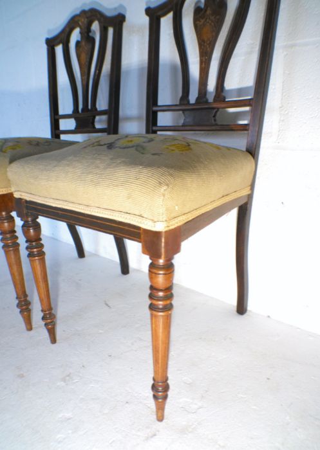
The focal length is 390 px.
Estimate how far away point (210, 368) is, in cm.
98.7
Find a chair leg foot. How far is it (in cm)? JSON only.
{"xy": [160, 327], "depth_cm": 76.1}
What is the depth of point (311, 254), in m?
1.10
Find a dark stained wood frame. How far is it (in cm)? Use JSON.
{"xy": [88, 87], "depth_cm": 135.5}
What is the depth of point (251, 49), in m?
1.07
